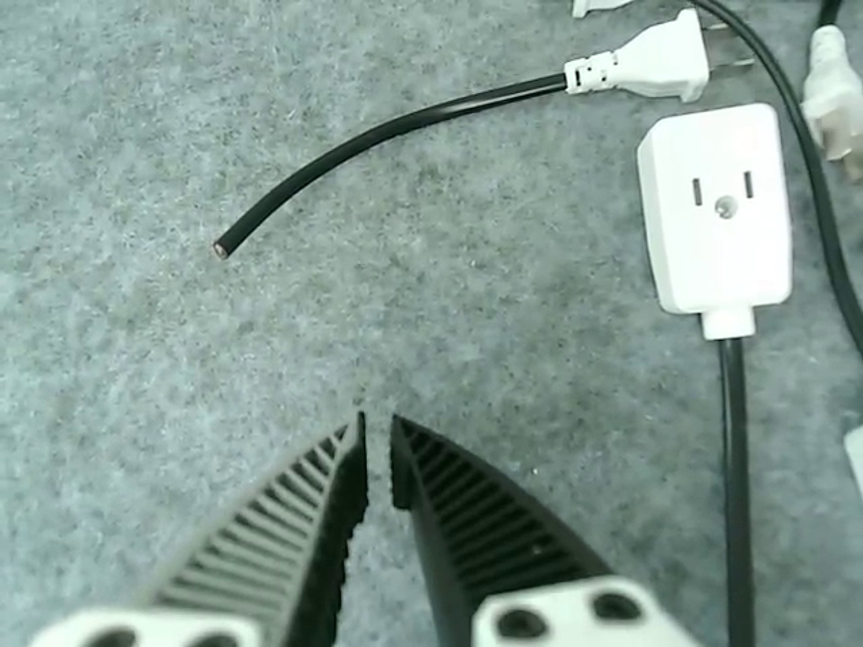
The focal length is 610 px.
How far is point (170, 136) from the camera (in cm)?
21.0
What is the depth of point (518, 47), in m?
0.20
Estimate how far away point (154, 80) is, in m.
0.22
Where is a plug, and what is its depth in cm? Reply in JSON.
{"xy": [711, 171], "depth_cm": 15.2}
